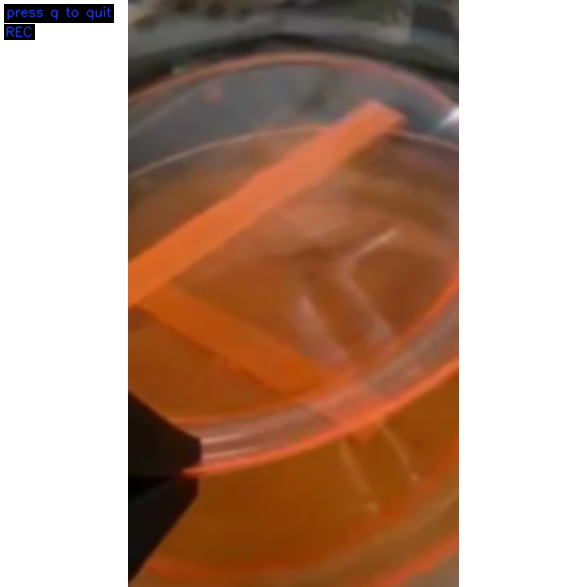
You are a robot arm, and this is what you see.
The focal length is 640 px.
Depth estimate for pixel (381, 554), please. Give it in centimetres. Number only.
11.5
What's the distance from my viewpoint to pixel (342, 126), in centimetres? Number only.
17.1
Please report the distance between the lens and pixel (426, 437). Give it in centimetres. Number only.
13.0
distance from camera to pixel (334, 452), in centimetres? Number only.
12.8
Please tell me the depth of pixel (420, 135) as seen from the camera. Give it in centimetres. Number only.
16.4
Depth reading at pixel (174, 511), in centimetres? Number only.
8.9
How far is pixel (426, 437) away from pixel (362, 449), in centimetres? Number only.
1.4
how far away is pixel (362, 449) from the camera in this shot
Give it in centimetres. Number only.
12.8
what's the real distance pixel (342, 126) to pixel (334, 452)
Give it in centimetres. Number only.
8.6
